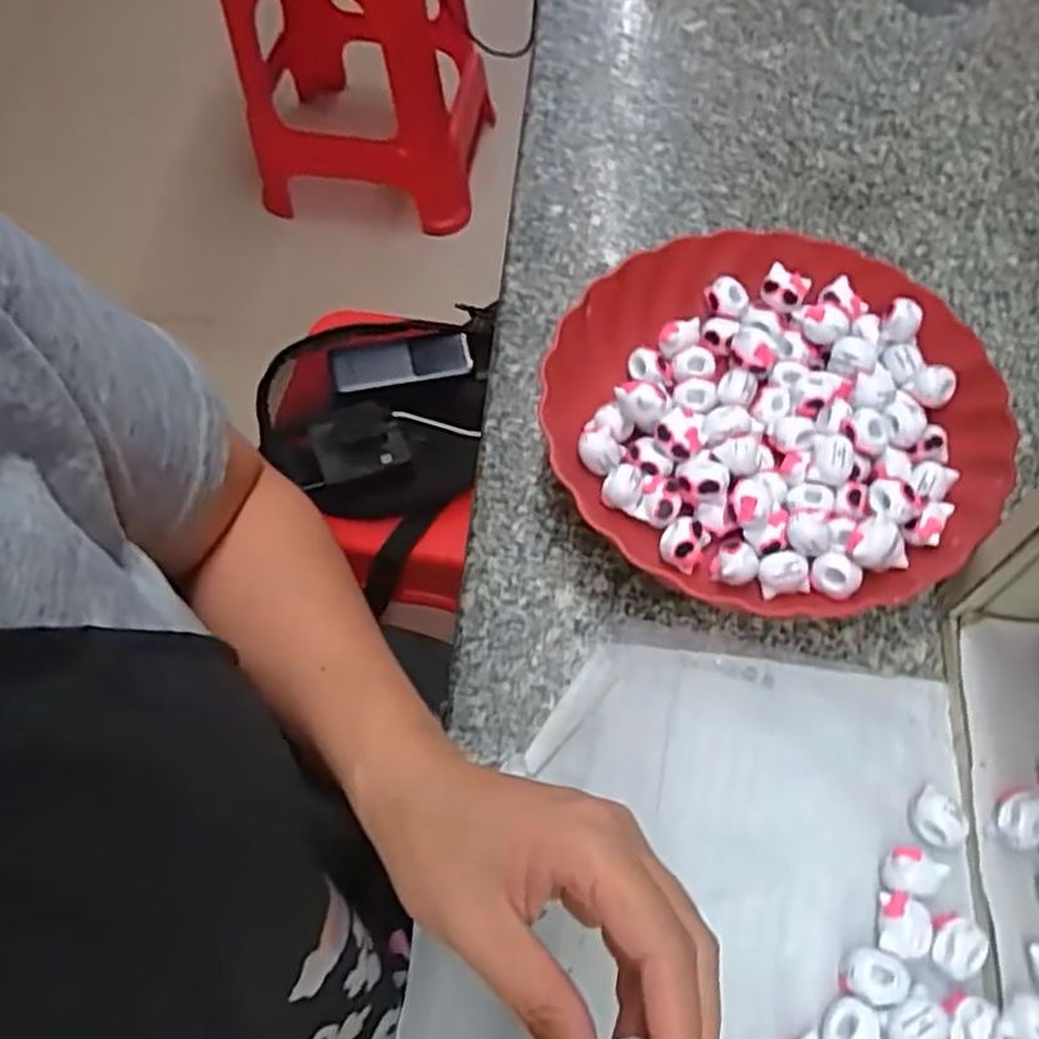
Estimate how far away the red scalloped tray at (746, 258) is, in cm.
43.1
